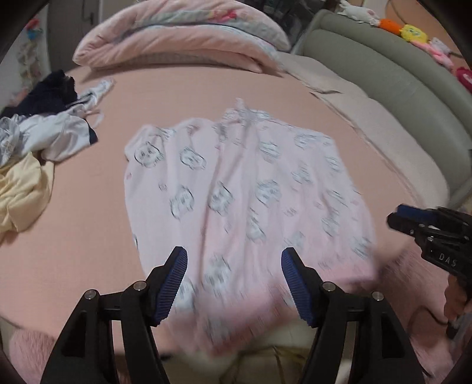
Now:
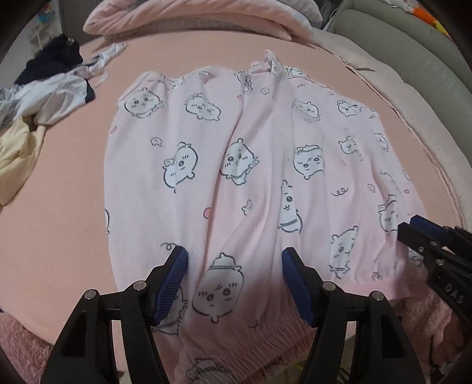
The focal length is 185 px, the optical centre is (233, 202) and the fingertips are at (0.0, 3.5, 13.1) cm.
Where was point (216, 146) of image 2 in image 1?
[204, 188]
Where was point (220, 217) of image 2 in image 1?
[210, 236]
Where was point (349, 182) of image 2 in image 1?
[299, 204]
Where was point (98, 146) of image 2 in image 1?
[114, 186]
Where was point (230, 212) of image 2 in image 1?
[216, 232]
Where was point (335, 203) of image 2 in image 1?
[287, 220]
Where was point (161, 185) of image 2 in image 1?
[170, 216]
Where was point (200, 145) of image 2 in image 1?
[193, 187]
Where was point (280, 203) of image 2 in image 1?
[248, 223]
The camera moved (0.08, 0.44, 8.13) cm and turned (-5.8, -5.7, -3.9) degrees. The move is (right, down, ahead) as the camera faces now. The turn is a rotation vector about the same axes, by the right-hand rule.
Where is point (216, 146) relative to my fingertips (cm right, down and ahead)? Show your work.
Same point in image 1: (204, 188)
Lens distortion: too large to triangulate
Depth by eye ~ 13.0 cm
Right of the camera = (x - centre x) * depth / focal length = (216 - 233) * 13.0 / 185 = -1.2 cm
Down from the camera = (y - centre y) * depth / focal length = (146 - 202) * 13.0 / 185 = -3.9 cm
From the fingertips = (right, down, depth) - fingertips = (-1.2, -3.9, 13.0) - (0.0, 3.5, 13.1) = (-1.2, -7.4, -0.1) cm
Would the fingertips close on that exact spot? no
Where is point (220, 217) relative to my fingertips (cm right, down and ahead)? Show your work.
Same point in image 1: (210, 236)
Lens distortion: small
With the camera's turn undone = (210, 236) rotated by (5.8, 5.7, 3.9) degrees = (227, 216)
Shift in x = 227 - 220 = 7 px, too small to triangulate
Depth by eye ~ 11.4 cm
Right of the camera = (x - centre x) * depth / focal length = (220 - 233) * 11.4 / 185 = -0.8 cm
Down from the camera = (y - centre y) * depth / focal length = (217 - 202) * 11.4 / 185 = 0.9 cm
From the fingertips = (right, down, depth) - fingertips = (-0.8, 0.9, 11.4) - (0.0, 3.5, 13.1) = (-0.8, -2.6, -1.7) cm
Would the fingertips close on that exact spot? no
